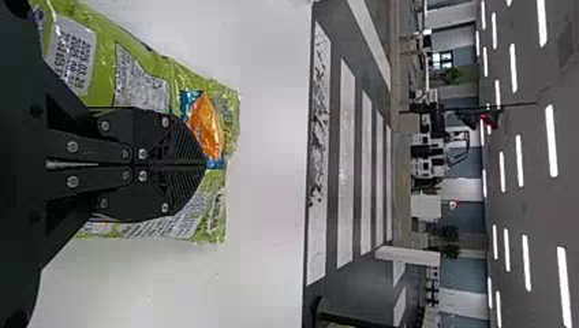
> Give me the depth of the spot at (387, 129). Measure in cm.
582.9 centimetres
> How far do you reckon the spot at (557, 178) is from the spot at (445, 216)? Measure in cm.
892.5 centimetres
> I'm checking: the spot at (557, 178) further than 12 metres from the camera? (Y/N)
N
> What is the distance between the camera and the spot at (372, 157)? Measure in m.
4.496 metres
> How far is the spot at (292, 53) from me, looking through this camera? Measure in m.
0.537 metres
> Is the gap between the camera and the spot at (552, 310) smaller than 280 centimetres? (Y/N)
N
